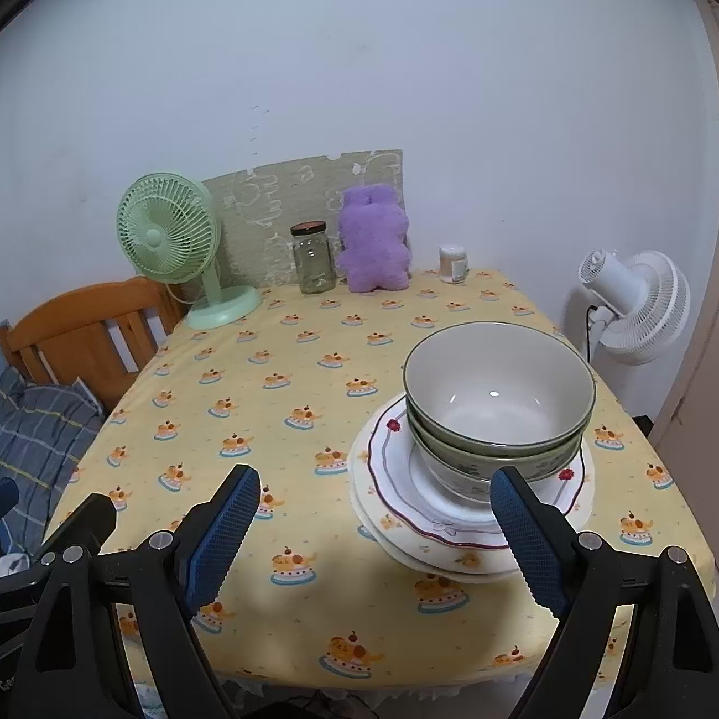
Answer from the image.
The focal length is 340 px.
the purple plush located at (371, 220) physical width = 12.1cm
